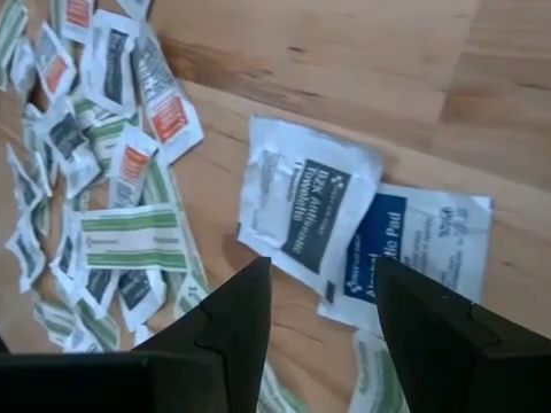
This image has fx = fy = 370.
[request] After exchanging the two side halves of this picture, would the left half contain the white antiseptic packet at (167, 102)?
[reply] no
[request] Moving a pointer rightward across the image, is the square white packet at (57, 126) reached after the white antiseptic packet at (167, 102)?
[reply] no
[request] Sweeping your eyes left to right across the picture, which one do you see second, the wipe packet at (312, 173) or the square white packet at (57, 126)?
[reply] the wipe packet
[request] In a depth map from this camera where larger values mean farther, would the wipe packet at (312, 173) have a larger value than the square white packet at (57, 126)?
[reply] no
